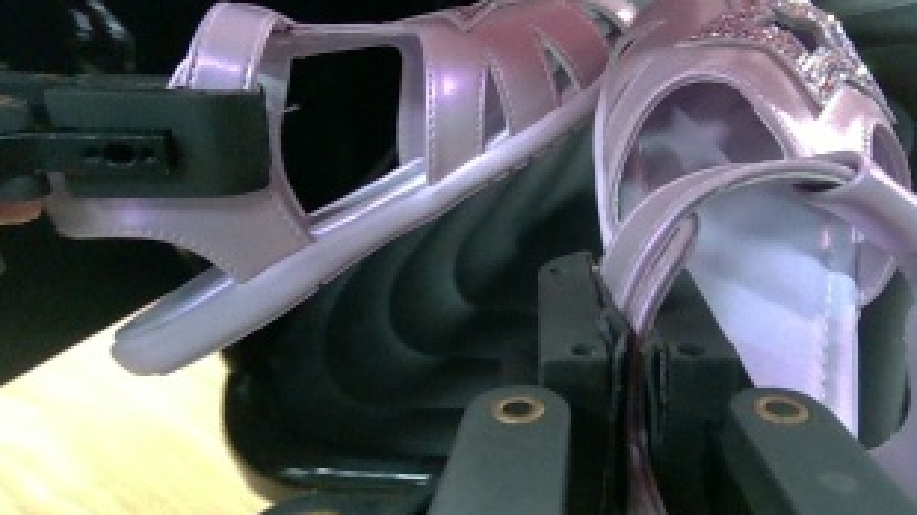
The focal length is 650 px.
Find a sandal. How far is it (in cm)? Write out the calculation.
Location: (507, 57)
Edge pixels: (267, 9), (403, 231)
Size in pixels = √((403 - 267)² + (231 - 9)²) = 260 px
Physical size ≈ 6.4 cm
Distance = focal length · physical size / size in pixels = 650 · 6.4 / 260 = 16.0 cm
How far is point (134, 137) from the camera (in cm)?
13.4
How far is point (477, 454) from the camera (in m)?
0.065
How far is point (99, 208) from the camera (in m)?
0.147
